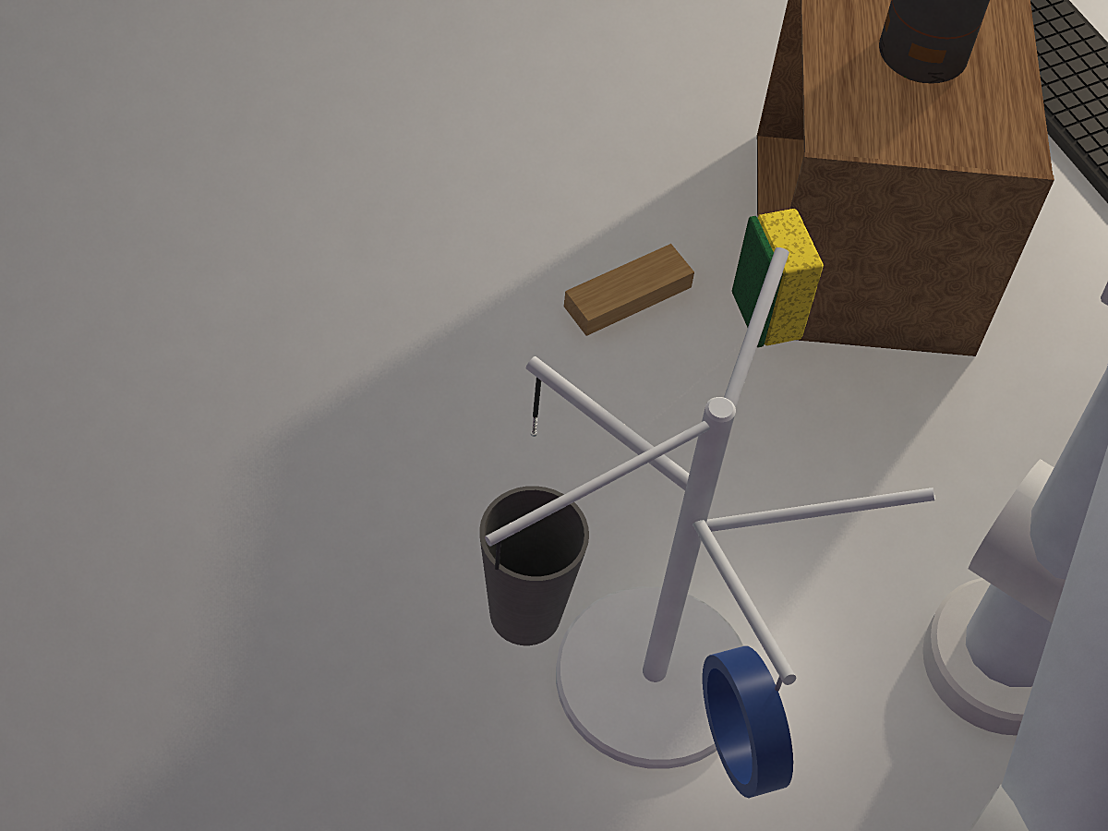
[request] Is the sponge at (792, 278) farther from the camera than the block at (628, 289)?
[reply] No
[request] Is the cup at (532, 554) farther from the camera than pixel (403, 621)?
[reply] No
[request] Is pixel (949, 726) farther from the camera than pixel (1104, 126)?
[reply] No
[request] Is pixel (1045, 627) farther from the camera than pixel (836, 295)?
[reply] No
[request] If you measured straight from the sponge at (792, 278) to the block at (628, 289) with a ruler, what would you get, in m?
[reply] 0.40m
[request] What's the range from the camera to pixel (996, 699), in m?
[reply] 1.38m
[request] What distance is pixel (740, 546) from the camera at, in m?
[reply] 1.48m
